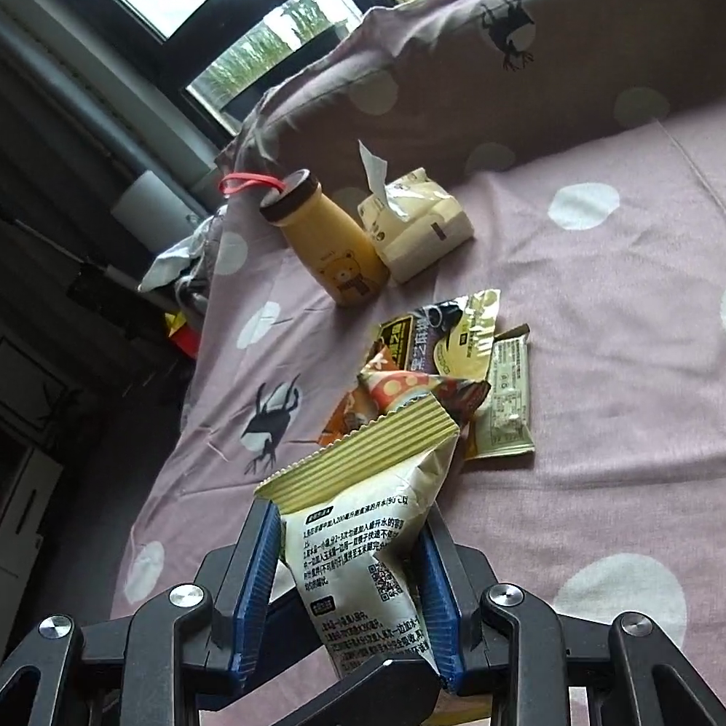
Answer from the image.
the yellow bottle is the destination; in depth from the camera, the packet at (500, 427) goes farther
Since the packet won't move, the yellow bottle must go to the right in the image to meet it.
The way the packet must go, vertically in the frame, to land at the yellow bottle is up.
